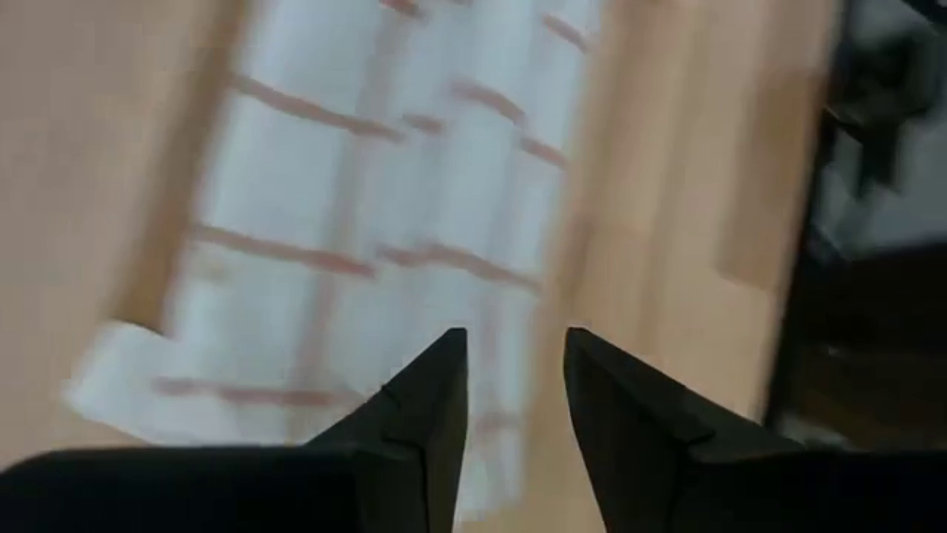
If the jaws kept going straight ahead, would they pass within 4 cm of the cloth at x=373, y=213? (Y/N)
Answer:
N
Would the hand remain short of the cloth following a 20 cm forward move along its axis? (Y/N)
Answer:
N
